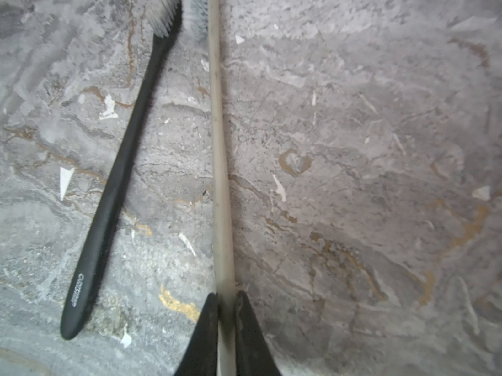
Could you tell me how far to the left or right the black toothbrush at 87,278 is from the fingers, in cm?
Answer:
7.9 cm to the left
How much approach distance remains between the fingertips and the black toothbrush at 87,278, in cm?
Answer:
1.9 cm
